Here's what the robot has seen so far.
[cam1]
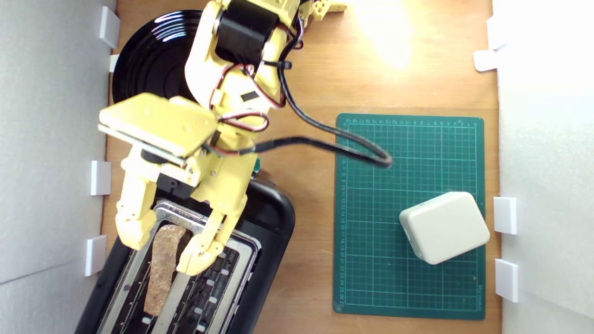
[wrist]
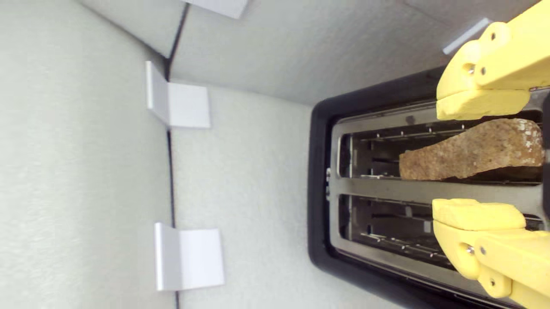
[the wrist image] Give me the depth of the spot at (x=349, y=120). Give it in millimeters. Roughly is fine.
Roughly 372 mm from the viewpoint.
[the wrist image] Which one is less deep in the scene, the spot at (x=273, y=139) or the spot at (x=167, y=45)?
The spot at (x=167, y=45) is nearer.
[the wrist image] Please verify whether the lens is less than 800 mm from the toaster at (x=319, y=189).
yep
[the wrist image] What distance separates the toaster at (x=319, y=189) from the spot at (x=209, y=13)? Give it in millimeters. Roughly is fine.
About 259 mm apart.
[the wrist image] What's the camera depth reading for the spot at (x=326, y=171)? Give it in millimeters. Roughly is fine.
It's 395 mm away.
